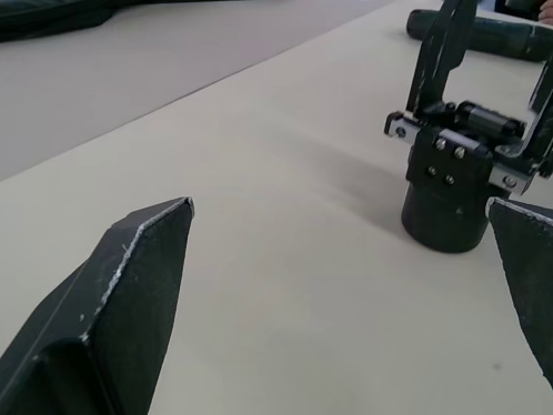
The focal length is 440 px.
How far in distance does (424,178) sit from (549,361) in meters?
0.139

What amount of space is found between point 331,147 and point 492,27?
0.321 m

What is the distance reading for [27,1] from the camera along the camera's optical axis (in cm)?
44.0

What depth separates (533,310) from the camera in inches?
3.17

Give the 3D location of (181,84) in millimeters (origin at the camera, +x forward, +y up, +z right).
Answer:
(385, 109, -84)

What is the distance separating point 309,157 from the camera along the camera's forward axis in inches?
11.83

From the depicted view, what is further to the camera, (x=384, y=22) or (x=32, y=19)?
(x=384, y=22)

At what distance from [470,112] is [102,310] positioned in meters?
0.212

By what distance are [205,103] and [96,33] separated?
207mm

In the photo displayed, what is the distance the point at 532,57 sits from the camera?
477 millimetres

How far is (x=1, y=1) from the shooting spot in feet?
1.420

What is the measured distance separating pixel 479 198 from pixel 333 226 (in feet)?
0.261

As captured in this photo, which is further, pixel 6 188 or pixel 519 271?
pixel 6 188

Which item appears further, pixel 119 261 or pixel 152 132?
pixel 152 132

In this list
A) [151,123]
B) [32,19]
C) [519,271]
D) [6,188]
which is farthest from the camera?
[32,19]

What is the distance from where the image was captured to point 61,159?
28.8cm

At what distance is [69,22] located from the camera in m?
0.461

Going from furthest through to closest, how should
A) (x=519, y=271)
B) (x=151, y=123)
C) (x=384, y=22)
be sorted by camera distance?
(x=384, y=22) → (x=151, y=123) → (x=519, y=271)

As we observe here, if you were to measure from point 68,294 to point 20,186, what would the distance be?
230 millimetres

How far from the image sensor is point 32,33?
1.458ft

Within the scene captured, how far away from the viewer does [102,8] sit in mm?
490

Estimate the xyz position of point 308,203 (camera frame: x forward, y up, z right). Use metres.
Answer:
(0.261, 0.003, 0.019)

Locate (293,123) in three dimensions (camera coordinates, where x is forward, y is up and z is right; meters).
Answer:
(0.338, 0.067, 0.013)
